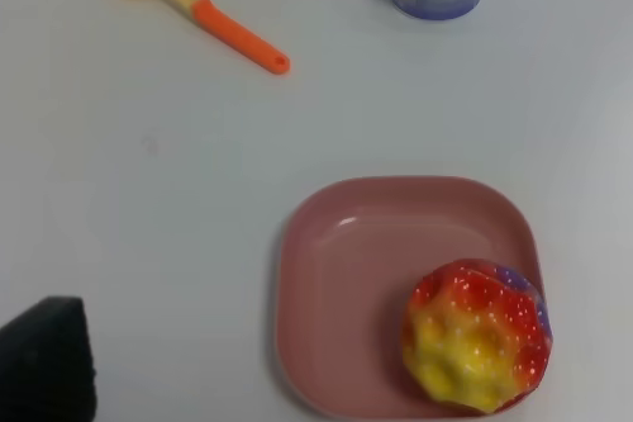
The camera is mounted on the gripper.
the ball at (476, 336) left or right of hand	Right
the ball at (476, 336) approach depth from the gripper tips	0.168 metres
